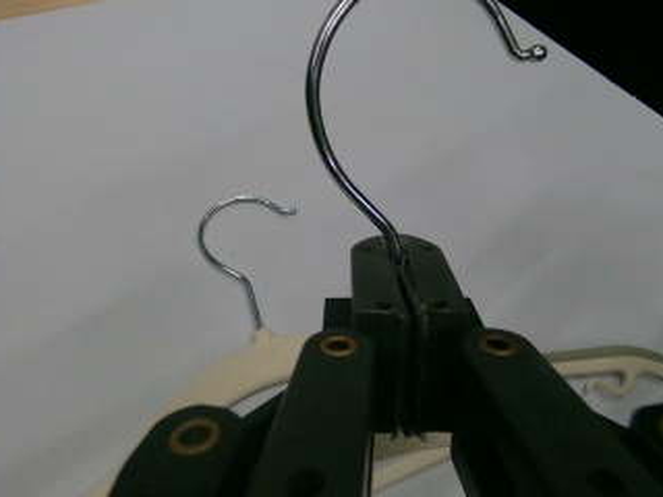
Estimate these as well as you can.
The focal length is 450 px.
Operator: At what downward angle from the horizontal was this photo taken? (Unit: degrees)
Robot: About 55 deg
